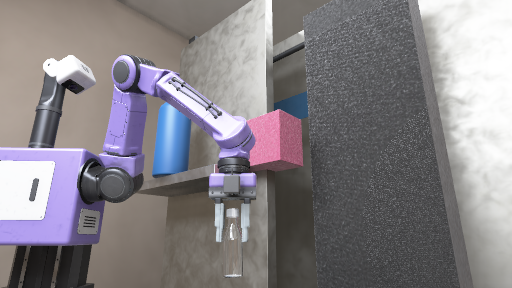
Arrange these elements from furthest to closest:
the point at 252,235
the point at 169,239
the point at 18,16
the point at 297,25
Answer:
the point at 297,25 → the point at 18,16 → the point at 169,239 → the point at 252,235

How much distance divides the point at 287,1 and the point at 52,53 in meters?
1.513

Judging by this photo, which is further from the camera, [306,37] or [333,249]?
[306,37]

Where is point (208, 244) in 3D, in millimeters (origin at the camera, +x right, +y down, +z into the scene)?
(-207, 438, 1312)

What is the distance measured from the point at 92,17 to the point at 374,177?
195.7cm

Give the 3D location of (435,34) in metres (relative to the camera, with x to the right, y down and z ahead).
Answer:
(0.782, -0.477, 1.312)

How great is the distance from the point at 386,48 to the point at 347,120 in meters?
0.298

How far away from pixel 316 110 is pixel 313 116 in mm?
28

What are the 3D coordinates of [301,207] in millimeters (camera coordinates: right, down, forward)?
(239, 334, 1583)

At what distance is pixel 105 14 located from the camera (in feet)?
6.610

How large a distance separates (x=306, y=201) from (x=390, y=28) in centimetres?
88.9

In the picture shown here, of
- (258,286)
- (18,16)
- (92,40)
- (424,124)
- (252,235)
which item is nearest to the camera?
(424,124)

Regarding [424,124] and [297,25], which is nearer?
[424,124]

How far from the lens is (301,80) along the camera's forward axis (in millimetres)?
1777

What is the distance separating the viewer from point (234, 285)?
1158 mm

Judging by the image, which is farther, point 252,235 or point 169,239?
point 169,239

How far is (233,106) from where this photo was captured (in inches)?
55.34

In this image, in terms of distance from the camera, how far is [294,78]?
181.9 cm

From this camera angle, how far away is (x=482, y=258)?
1039 mm

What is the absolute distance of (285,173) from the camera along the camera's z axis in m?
1.706

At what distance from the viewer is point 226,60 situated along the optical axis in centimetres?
152.7

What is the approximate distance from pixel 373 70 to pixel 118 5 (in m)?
1.835

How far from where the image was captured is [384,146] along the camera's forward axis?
104.3 centimetres
